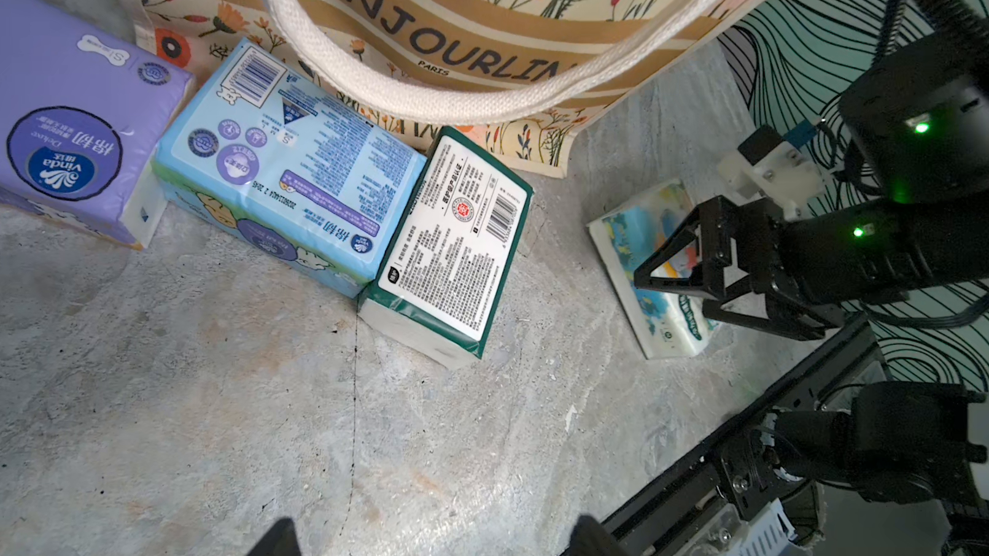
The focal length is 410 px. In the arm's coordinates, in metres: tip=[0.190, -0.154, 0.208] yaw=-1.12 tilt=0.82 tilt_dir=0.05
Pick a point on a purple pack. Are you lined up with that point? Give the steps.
Purple pack: pixel (3, 98)
Spot straight below the gripper: (318, 456)
Error right in the image ≈ -0.170 m
Error up in the image ≈ 0.166 m
Image right, in the arm's axes = (cos(yaw), sin(yaw)) = (cos(-1.12), sin(-1.12)) = (0.436, -0.900)
Image up, in the arm's axes = (-sin(yaw), cos(yaw)) = (0.900, 0.436)
Move = error right × image right + error up × image up = -0.170 × (0.436, -0.900) + 0.166 × (0.900, 0.436) = (0.075, 0.225) m
Target = tip + move = (0.190, -0.154) + (0.075, 0.225) = (0.265, 0.071) m
Distance to move = √(0.075² + 0.225²) = 0.237 m
Lined up (within 0.02 m)? 0.237 ≥ 0.02, so no
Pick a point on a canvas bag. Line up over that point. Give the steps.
Canvas bag: pixel (461, 3)
Spot straight below the gripper: (318, 456)
Error right in the image ≈ 0.036 m
Error up in the image ≈ 0.212 m
Image right, in the arm's axes = (cos(yaw), sin(yaw)) = (cos(-1.12), sin(-1.12)) = (0.436, -0.900)
Image up, in the arm's axes = (-sin(yaw), cos(yaw)) = (0.900, 0.436)
Move = error right × image right + error up × image up = 0.036 × (0.436, -0.900) + 0.212 × (0.900, 0.436) = (0.206, 0.060) m
Target = tip + move = (0.190, -0.154) + (0.206, 0.060) = (0.396, -0.094) m
Distance to move = √(0.206² + 0.060²) = 0.215 m
Lined up before the move (within 0.02 m)? 0.215 ≥ 0.02, so no
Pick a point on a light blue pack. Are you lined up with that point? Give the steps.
Light blue pack: pixel (269, 159)
Spot straight below the gripper: (318, 456)
Error right in the image ≈ -0.047 m
Error up in the image ≈ 0.162 m
Image right, in the arm's axes = (cos(yaw), sin(yaw)) = (cos(-1.12), sin(-1.12)) = (0.436, -0.900)
Image up, in the arm's axes = (-sin(yaw), cos(yaw)) = (0.900, 0.436)
Move = error right × image right + error up × image up = -0.047 × (0.436, -0.900) + 0.162 × (0.900, 0.436) = (0.125, 0.113) m
Target = tip + move = (0.190, -0.154) + (0.125, 0.113) = (0.315, -0.041) m
Distance to move = √(0.125² + 0.113²) = 0.169 m
Lined up (within 0.02 m)? 0.169 ≥ 0.02, so no
